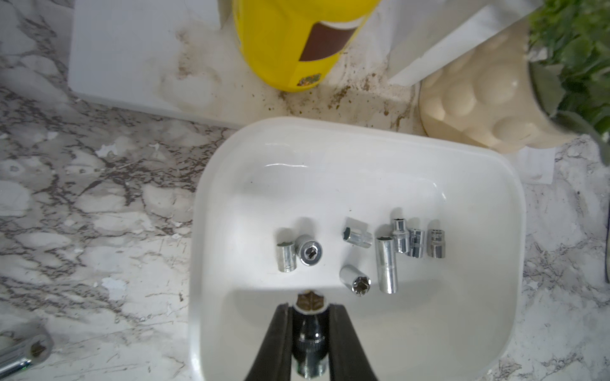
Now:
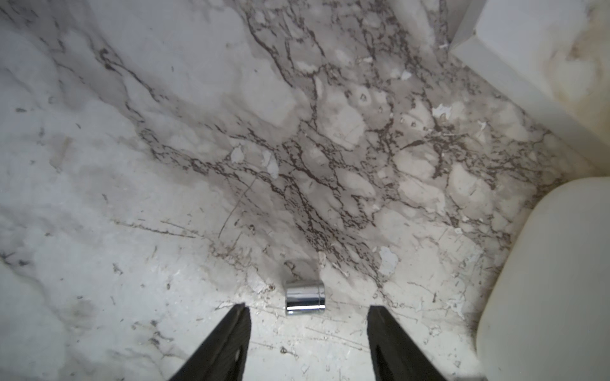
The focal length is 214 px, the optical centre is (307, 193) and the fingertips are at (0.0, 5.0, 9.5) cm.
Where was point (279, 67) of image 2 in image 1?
out of view
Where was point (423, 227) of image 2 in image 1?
[138, 247]
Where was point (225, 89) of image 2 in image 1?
out of view
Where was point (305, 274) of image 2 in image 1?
[28, 335]
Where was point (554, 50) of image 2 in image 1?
[162, 75]
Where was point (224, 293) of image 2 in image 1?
out of view
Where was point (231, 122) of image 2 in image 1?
out of view
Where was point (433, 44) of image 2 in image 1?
[68, 101]
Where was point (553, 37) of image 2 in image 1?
[155, 66]
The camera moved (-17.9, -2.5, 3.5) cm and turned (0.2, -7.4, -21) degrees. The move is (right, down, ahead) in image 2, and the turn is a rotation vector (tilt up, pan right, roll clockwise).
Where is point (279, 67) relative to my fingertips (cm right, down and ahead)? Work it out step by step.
Match in image 1: out of view, so can't triangulate
Depth by eye ≈ 11.3 cm
Right of the camera ≈ -1.5 cm
Down from the camera ≈ -6.3 cm
From the fingertips = (right, down, depth) − fingertips = (-1.5, -6.3, 11.3) − (0.0, 5.0, 9.5) = (-1.5, -11.3, 1.8) cm
Between the fingers? no
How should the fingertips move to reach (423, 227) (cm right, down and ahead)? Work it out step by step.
Match in image 1: (138, 247)
Lens distortion: small
With the camera's turn undone = (138, 247) rotated by (-0.2, 7.4, 21) degrees = (171, 189)
Disparity in x = 171 − 423 = -252 px
Pixels from centre = 171 − 307 = -136 px
Depth = (focal length × move right − pixels from centre × move ahead) ÷ disparity = (214 × (-17.9) − (-136) × 3.5) ÷ (-252) = (-3830.6 − (-476)) ÷ (-252) = -3354.6 ÷ (-252) = 13.3 cm
Right of the camera ≈ 7.2 cm
Down from the camera ≈ 1.9 cm
From the fingertips = (right, down, depth) − fingertips = (7.2, 1.9, 13.3) − (0.0, 5.0, 9.5) = (7.2, -3.1, 3.8) cm
Between the fingers? no
